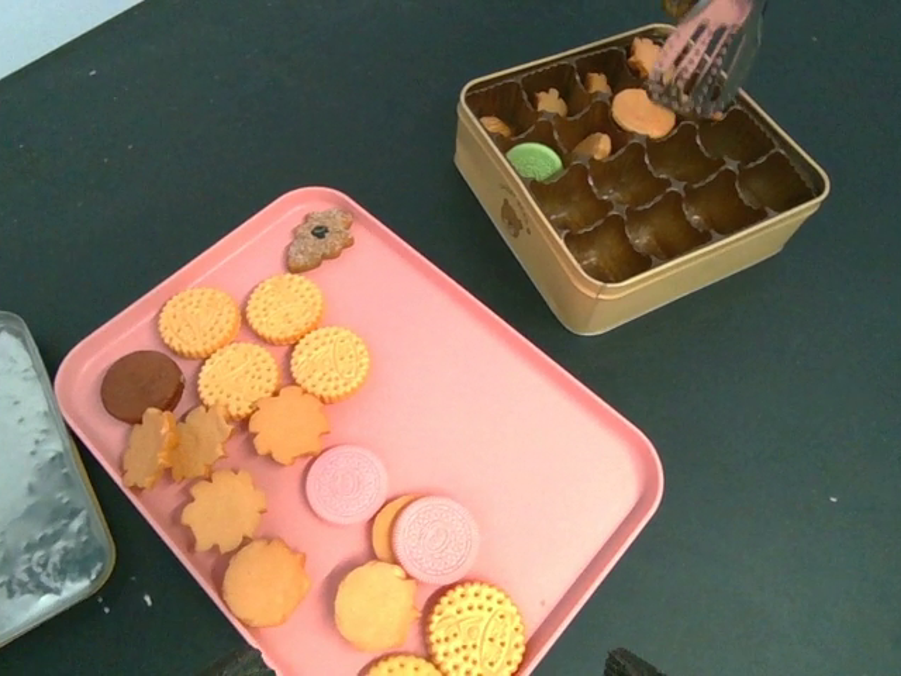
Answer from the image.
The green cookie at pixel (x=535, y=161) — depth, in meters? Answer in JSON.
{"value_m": 0.397}
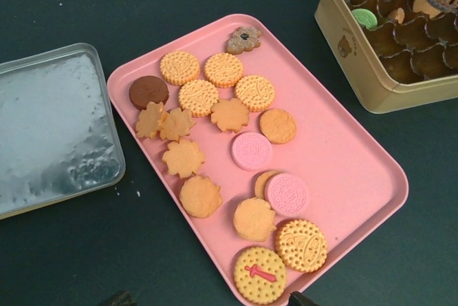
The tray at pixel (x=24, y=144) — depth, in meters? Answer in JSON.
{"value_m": 0.318}
